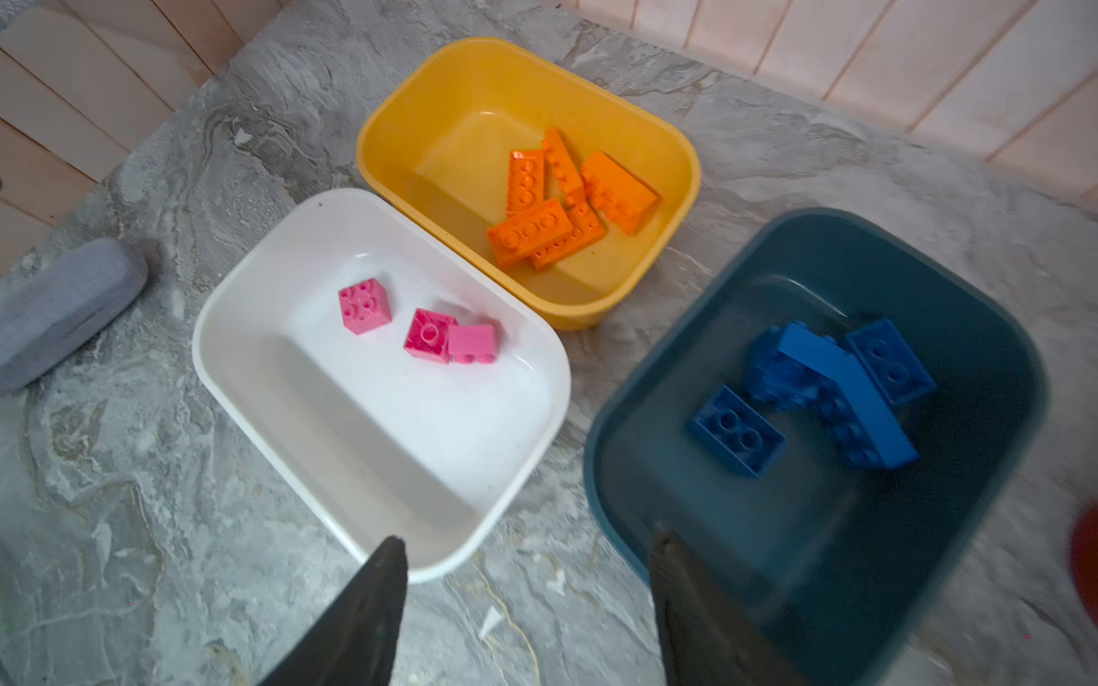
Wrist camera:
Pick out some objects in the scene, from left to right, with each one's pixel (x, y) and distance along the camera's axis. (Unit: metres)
- pink toy brick: [364, 306]; 0.299 m
- white plastic bin: [379, 441]; 0.288 m
- pink toy brick: [427, 337]; 0.293 m
- yellow plastic bin: [437, 148]; 0.365 m
- pink toy brick: [466, 344]; 0.272 m
- orange toy brick: [513, 240]; 0.311 m
- orange toy brick: [526, 176]; 0.336 m
- orange toy brick: [571, 183]; 0.308 m
- orange toy brick: [587, 228]; 0.313 m
- orange toy brick: [610, 189]; 0.303 m
- blue toy brick: [738, 435]; 0.248 m
- blue toy brick: [820, 355]; 0.218 m
- dark teal plastic bin: [834, 563]; 0.230 m
- blue toy brick: [866, 433]; 0.232 m
- blue toy brick: [895, 368]; 0.252 m

